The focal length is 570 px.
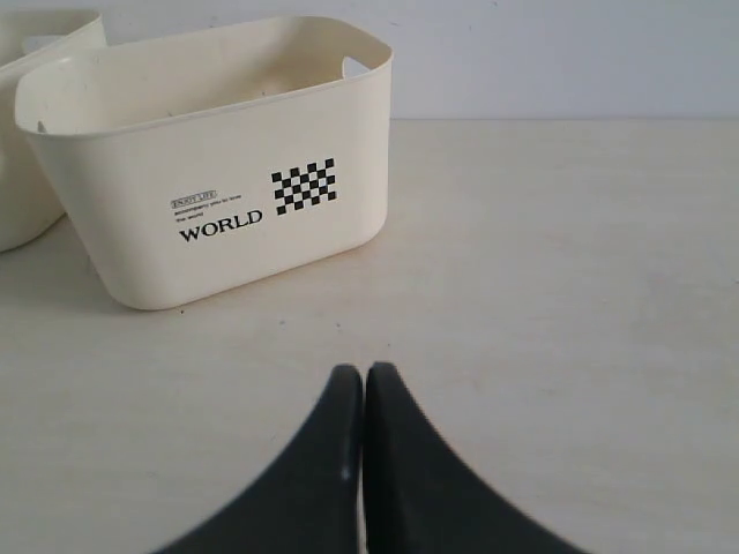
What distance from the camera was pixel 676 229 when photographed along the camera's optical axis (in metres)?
0.443

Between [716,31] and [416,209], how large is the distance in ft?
1.142

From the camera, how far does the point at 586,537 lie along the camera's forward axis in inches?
10.10

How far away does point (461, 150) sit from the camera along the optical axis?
0.582 meters

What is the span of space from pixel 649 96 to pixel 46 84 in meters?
0.560

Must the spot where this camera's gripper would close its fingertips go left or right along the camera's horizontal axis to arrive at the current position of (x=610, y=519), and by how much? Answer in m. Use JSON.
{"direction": "right", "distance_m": 0.111}

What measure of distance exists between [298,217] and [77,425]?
0.602ft

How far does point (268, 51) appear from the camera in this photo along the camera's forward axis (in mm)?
517

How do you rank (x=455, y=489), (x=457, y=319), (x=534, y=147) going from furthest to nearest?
(x=534, y=147) > (x=457, y=319) > (x=455, y=489)

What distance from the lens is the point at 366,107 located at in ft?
1.221

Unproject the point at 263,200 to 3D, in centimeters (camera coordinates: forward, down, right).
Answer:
(37.5, -3.4, -6.8)

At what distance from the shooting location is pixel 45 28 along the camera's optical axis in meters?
0.600

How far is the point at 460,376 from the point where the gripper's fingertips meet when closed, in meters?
0.227

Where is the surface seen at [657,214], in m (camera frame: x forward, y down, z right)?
(0.462, -0.030, 0.233)

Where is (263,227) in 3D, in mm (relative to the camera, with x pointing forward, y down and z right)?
(389, -16, -71)

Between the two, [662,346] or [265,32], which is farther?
[265,32]

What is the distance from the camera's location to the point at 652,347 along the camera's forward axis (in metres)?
0.345

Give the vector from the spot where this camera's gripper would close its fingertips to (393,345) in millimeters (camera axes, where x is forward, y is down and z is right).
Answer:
(241, 28, 17)

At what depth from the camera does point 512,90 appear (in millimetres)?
621

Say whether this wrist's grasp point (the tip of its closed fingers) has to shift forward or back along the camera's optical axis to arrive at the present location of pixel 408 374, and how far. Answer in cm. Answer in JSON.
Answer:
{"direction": "forward", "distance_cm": 22.0}

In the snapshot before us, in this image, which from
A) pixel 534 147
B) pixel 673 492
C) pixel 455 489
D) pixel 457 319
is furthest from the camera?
pixel 534 147

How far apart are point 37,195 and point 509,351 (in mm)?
406

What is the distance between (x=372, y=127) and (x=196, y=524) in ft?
0.839

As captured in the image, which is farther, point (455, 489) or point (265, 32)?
point (265, 32)

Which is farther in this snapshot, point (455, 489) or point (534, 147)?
point (534, 147)

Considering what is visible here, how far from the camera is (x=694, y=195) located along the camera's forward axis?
481mm

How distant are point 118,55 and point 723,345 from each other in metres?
0.471
